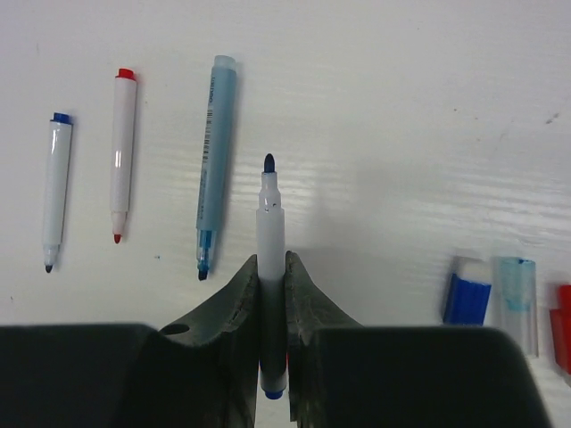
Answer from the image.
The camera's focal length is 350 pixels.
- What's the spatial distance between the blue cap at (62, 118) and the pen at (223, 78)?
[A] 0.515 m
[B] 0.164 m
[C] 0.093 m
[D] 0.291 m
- [C]
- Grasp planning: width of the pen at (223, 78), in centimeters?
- 1.1 cm
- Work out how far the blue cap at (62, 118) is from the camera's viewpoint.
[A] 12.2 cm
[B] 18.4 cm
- [B]
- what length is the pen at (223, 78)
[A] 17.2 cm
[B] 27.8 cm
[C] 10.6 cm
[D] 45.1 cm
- [C]
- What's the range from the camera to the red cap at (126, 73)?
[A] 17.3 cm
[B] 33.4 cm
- [A]
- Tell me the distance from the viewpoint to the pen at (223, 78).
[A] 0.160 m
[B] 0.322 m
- [A]
